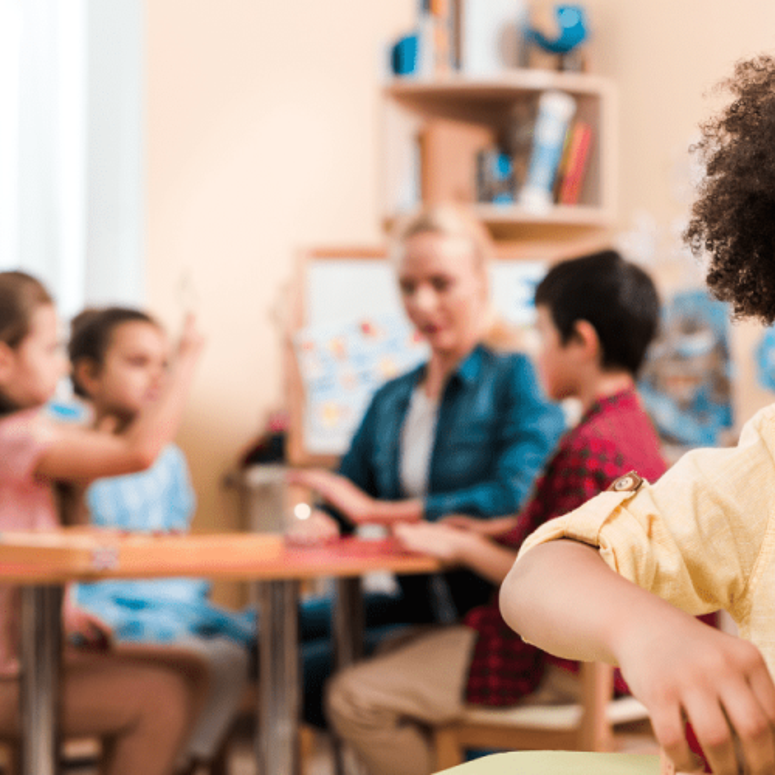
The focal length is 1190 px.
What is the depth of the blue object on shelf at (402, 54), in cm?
371.1
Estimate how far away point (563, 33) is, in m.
3.854
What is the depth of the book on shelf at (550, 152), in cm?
368.2
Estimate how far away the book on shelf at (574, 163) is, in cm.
373.6
